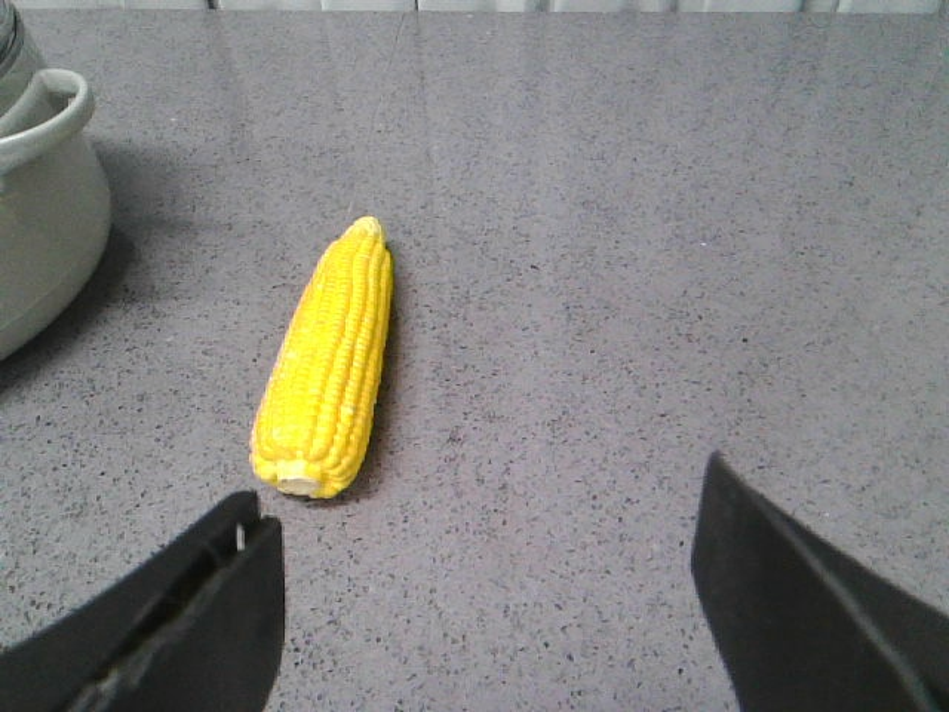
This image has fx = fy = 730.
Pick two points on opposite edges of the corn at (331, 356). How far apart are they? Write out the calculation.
Real size: about 4.9 cm
Edges: (283, 340), (380, 372)
Apparent size = sqrt((380 - 283)^2 + (372 - 340)^2) = 102 px
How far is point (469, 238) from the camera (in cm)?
46.8
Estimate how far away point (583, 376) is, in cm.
38.7
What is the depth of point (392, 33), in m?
0.670
